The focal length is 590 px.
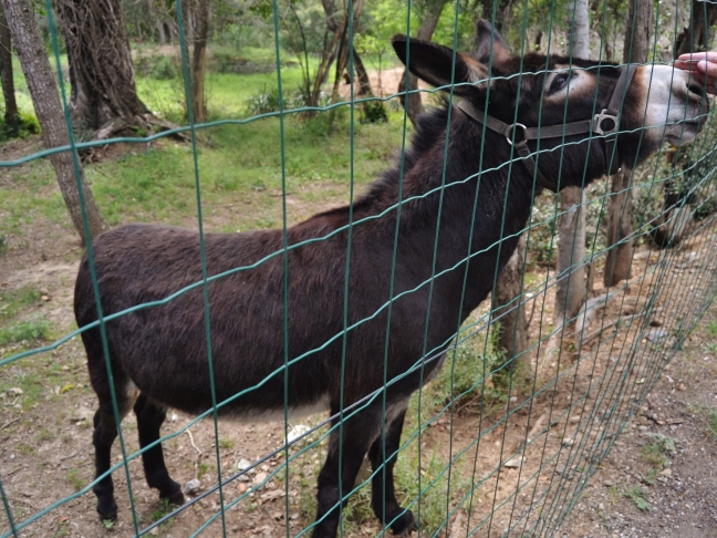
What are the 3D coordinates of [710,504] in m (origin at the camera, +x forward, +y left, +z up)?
(3.18, -1.91, -1.28)

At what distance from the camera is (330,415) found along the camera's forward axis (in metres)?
3.03

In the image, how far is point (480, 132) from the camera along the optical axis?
8.35ft

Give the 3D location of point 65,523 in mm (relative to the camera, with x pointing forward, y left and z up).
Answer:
(3401, 1672, -1451)

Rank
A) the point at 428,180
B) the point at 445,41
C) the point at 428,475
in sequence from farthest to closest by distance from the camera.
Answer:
the point at 445,41 → the point at 428,475 → the point at 428,180

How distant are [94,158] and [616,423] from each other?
8.27m

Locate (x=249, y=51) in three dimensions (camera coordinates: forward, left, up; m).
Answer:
(24.49, 4.50, 8.99)

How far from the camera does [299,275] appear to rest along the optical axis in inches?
99.0

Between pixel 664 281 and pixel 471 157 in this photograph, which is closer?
pixel 471 157

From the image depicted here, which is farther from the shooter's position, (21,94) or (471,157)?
(21,94)

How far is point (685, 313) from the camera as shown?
466cm

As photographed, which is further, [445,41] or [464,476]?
[445,41]

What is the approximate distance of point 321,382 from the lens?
2651 mm

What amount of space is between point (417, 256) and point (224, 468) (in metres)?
2.22

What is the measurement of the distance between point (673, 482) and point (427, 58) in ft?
9.00

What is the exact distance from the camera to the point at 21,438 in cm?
404

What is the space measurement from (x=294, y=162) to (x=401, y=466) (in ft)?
25.5

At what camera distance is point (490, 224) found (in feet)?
8.55

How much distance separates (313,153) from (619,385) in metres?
8.06

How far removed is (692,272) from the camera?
5399mm

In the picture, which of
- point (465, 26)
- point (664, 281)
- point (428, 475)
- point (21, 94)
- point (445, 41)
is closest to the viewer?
point (428, 475)

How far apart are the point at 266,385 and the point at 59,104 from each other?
195 inches

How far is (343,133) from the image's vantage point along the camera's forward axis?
1244cm
